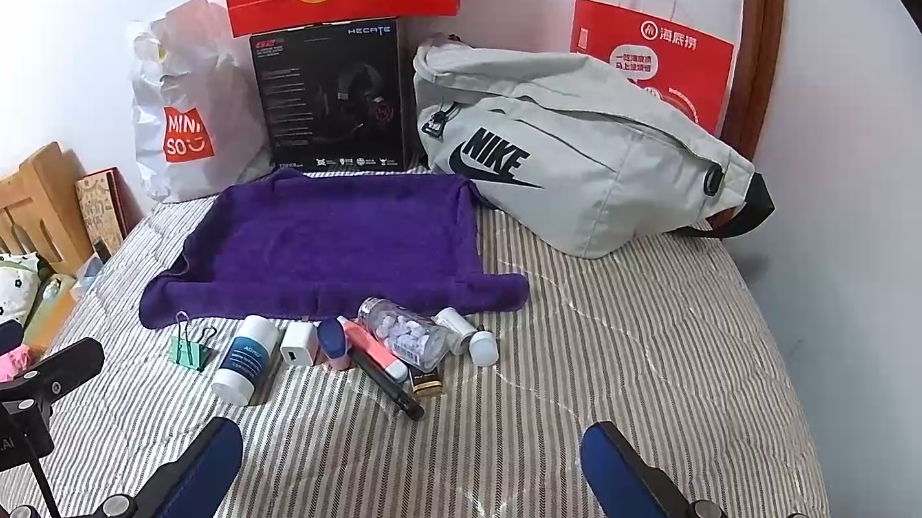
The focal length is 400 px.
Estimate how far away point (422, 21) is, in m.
0.464
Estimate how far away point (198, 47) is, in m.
0.388
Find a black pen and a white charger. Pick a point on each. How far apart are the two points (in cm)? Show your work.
Black pen: at (359, 357), depth ≈ 32.0 cm
White charger: at (298, 348), depth ≈ 32.1 cm
Difference in the image plane ≈ 5.2 cm
Depth difference = 32.1 - 32.0 = 0.1 cm
Total distance = √(difference in the image plane² + depth difference²) = √(5.2² + 0.1²) = 5.2 cm
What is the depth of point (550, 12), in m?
0.436
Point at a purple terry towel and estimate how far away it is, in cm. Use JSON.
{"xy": [287, 243], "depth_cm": 45.3}
